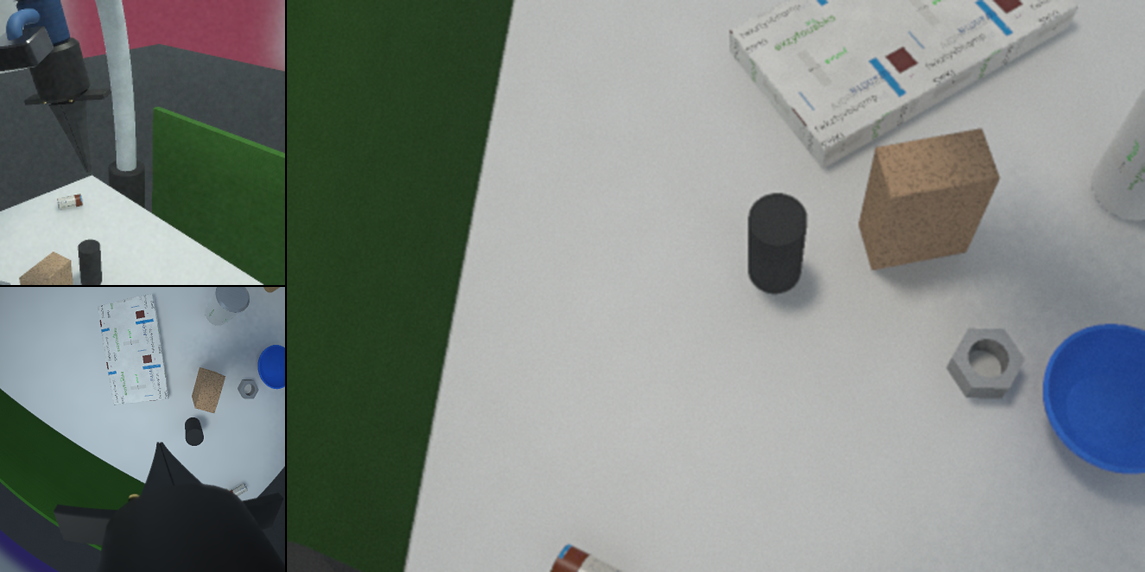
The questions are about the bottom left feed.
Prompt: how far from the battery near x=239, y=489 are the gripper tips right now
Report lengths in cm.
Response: ~38 centimetres

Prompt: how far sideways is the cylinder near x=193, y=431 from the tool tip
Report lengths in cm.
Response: 8 centimetres right

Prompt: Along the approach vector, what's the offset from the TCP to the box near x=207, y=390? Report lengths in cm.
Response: ~14 centimetres

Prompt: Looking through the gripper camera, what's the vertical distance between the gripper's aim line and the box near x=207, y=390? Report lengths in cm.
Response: 4 centimetres up

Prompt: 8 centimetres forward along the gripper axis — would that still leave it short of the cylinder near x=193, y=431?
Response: Yes

